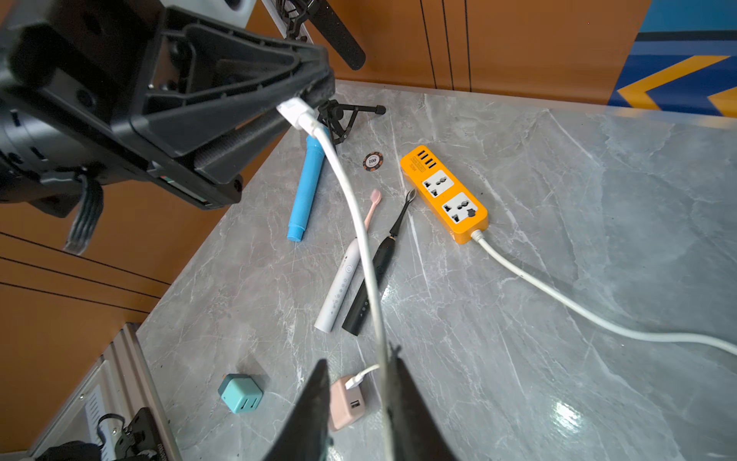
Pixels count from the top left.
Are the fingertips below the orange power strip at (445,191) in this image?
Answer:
Yes.
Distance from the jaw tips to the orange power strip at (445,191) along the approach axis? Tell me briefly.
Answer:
The orange power strip at (445,191) is 0.283 metres ahead.
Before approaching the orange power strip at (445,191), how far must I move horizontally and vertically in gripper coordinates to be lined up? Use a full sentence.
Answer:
It's 0.116 metres right and 0.034 metres down in the gripper's frame.
